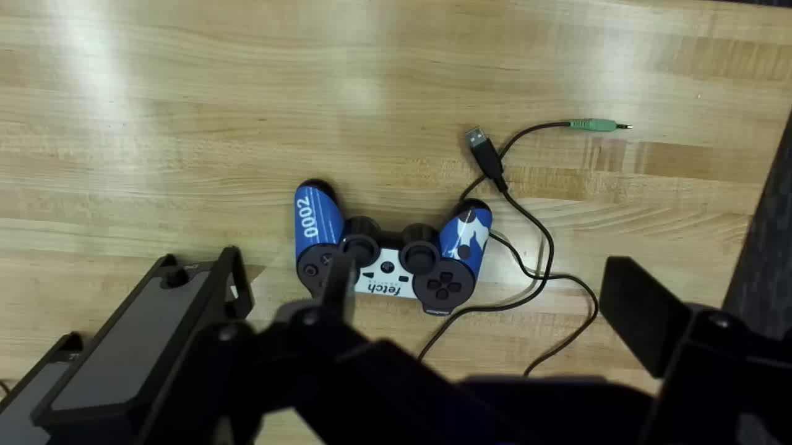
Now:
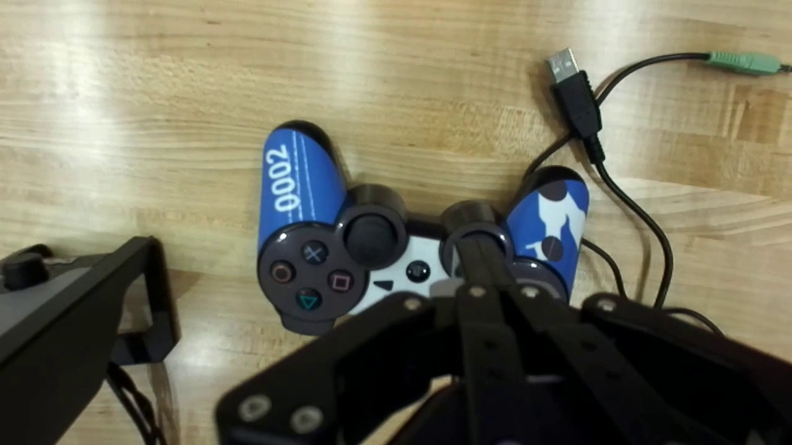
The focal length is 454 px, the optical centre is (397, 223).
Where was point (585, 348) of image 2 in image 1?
on the gripper
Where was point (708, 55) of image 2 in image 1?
[569, 123]
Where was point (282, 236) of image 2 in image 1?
[309, 251]
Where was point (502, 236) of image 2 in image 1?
[433, 247]
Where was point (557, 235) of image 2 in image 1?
[467, 243]
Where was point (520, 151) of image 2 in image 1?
[456, 185]
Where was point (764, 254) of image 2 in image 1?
[618, 240]
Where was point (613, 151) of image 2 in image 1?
[515, 181]
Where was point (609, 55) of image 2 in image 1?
[509, 124]
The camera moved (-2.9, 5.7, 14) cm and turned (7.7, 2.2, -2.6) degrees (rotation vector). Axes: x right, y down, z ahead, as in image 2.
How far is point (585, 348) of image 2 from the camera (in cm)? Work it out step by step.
Match in image 1: it moves with the camera, so can't triangulate
Depth ≈ 9.5 cm
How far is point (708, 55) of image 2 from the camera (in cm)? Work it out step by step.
Match in image 1: (569, 123)
Lens distortion: small
Without the rotation = (569, 123) rotated by (-7.7, -2.2, 2.6) degrees = (549, 194)
Parallax in x = 549 − 708 = -159 px
Pixels from centre = 549 − 397 = 152 px
Depth = (focal length × move right − pixels from centre × move ahead) ÷ parallax = (454 × (-2.9) − 152 × 14) ÷ (-159) = (-1316.6 − 2128) ÷ (-159) = -3444.6 ÷ (-159) = 21.7 cm
